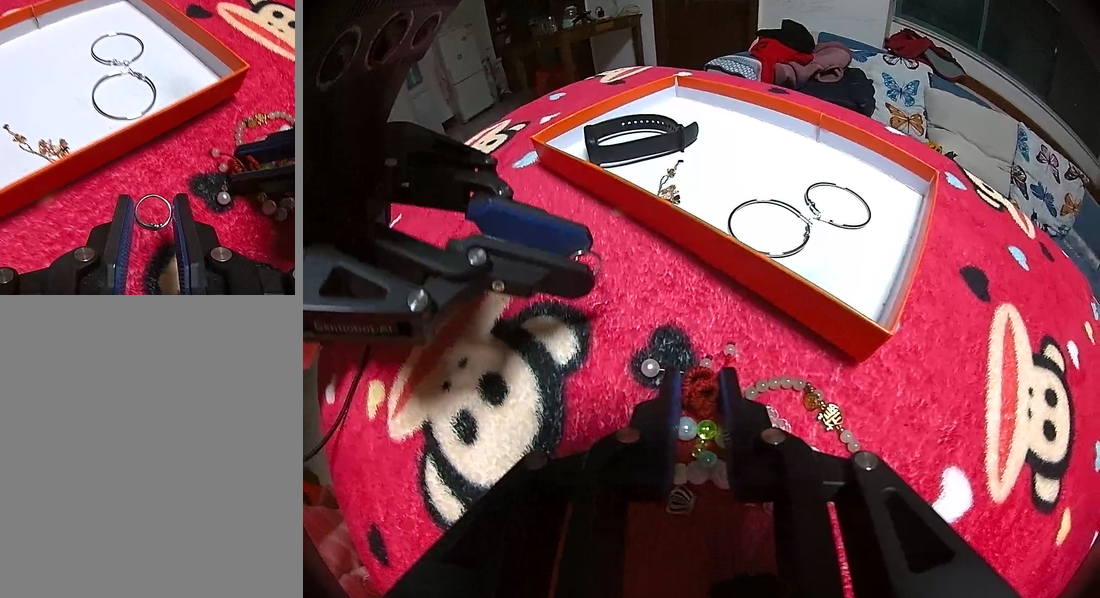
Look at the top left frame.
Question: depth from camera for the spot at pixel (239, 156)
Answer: 175 millimetres

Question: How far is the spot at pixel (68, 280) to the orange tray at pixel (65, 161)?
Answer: 82 millimetres

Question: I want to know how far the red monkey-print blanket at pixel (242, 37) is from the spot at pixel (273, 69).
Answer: 57 millimetres

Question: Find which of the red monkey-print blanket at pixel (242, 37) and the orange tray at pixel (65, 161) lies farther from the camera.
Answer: the red monkey-print blanket

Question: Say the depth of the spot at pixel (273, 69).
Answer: 243 millimetres

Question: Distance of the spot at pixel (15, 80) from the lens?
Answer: 214 millimetres

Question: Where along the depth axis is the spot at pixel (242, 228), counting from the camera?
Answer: 155 millimetres

